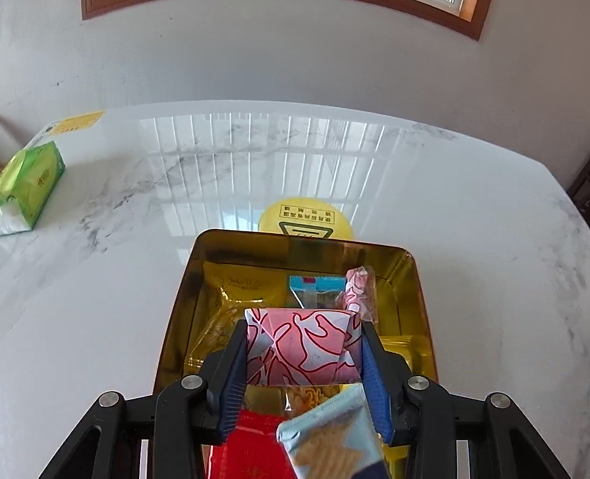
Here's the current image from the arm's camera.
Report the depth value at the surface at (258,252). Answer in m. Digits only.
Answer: 0.239
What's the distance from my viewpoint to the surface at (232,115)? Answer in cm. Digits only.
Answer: 45.1
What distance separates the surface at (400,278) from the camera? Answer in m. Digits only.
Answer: 0.238
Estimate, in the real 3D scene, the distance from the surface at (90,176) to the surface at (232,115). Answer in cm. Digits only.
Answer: 25.3
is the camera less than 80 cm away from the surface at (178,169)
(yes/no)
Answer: yes
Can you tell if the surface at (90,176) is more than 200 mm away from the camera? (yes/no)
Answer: yes
